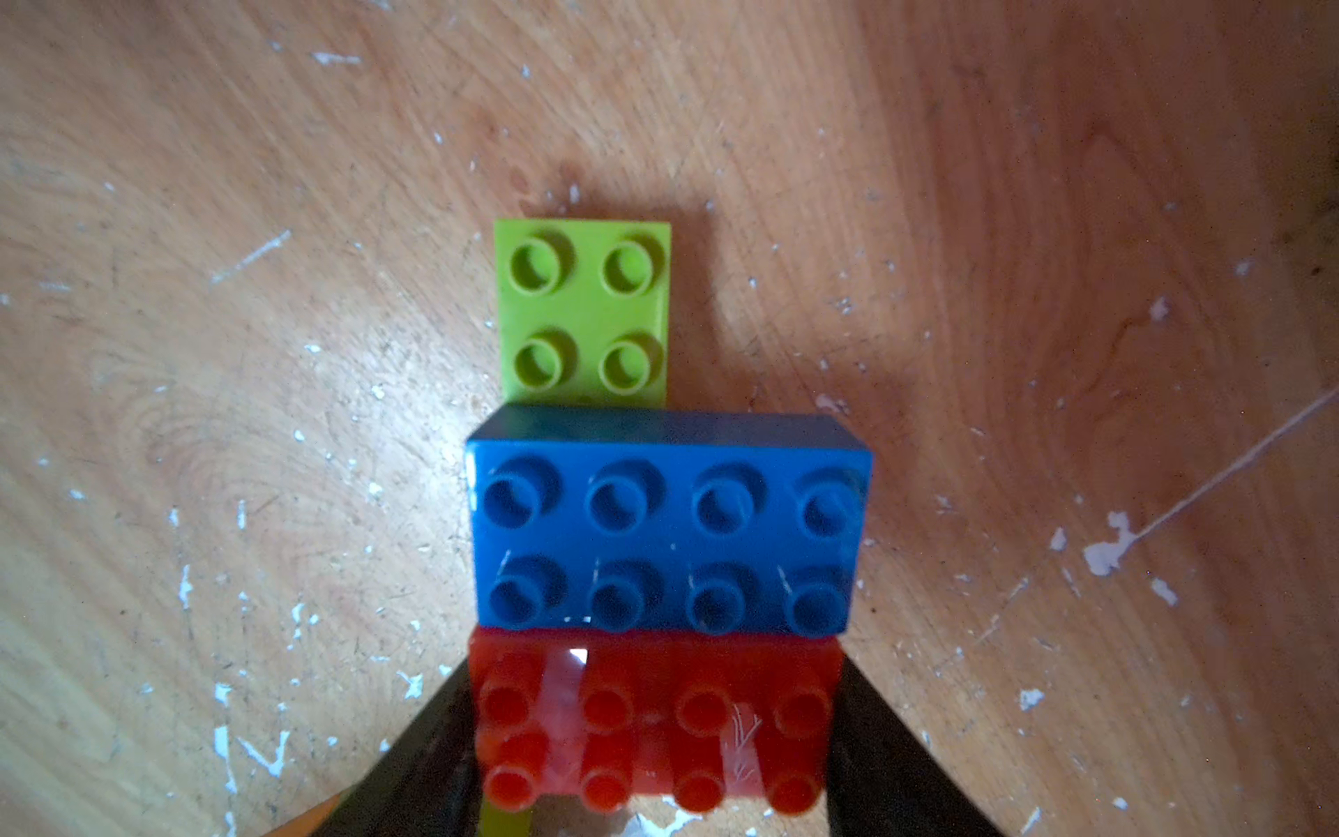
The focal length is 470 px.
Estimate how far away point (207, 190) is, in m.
0.100
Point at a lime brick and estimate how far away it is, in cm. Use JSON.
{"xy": [582, 313], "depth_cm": 8.3}
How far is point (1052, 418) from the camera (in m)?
0.114
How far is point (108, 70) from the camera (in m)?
0.095
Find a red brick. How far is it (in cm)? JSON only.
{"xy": [697, 677], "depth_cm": 7.4}
